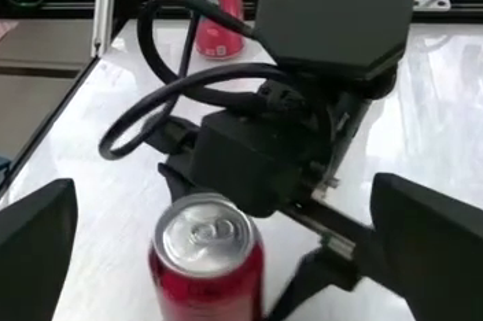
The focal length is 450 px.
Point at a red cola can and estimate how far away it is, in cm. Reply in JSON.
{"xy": [207, 251], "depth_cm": 21.1}
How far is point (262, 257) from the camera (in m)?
0.220
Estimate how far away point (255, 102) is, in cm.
22.3
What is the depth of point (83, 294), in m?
0.367
